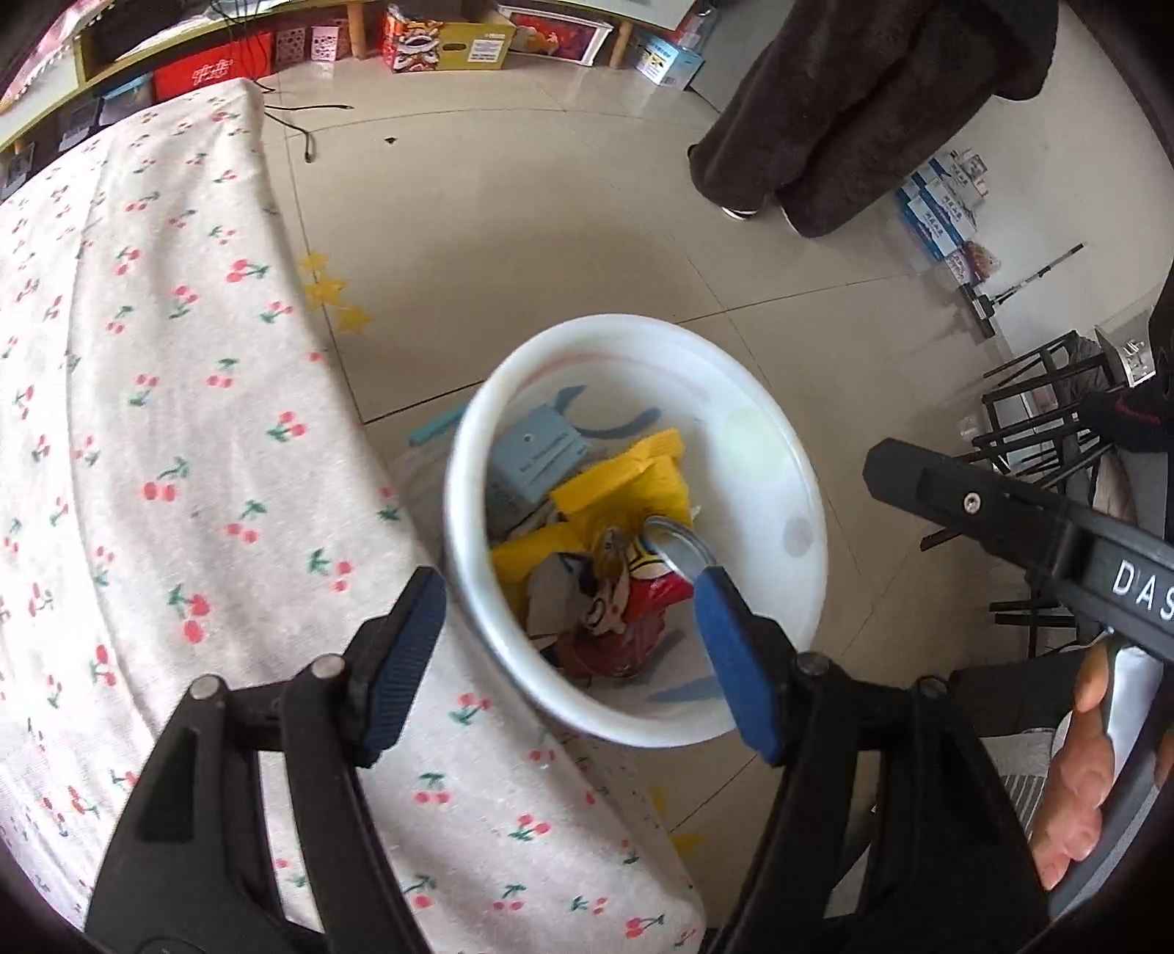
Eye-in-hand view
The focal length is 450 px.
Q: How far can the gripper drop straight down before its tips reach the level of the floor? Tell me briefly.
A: The drop is 0.324 meters.
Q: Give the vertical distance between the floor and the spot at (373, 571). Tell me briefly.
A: It's 0.311 meters up.
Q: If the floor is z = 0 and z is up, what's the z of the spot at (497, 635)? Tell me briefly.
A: Its height is 0.310 meters.
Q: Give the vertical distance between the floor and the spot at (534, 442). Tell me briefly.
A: It's 0.246 meters up.
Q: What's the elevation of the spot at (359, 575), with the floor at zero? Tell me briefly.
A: Its height is 0.311 meters.
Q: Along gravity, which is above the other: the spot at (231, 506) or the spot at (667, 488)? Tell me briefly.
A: It's the spot at (231, 506).
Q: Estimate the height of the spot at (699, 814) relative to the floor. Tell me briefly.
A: Its height is 0.000 meters.
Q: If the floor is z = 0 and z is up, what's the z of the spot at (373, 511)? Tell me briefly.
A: Its height is 0.311 meters.
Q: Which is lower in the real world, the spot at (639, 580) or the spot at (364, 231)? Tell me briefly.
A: It's the spot at (364, 231).
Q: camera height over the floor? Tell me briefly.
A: It's 0.450 meters up.
